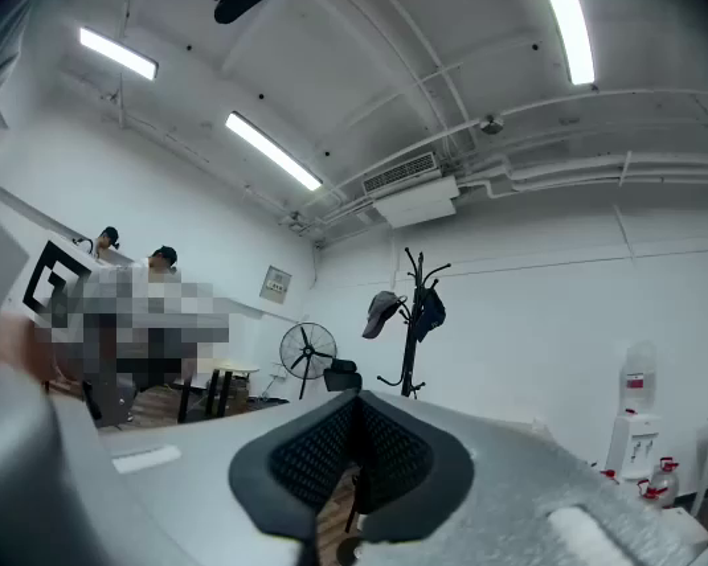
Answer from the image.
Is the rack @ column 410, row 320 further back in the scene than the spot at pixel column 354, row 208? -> No.
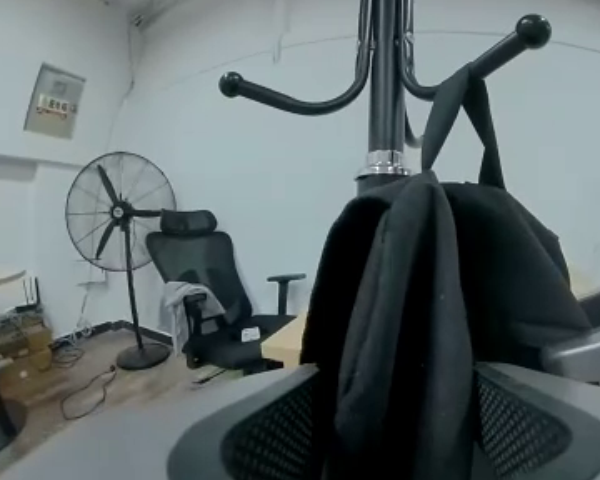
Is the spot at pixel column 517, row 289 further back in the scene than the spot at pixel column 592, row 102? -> No.
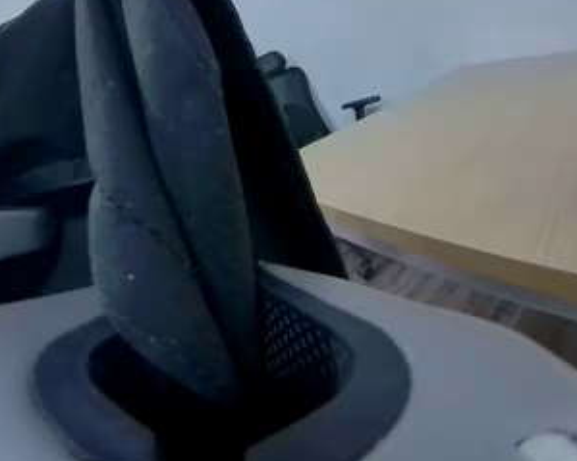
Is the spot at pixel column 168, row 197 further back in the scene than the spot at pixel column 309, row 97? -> No.
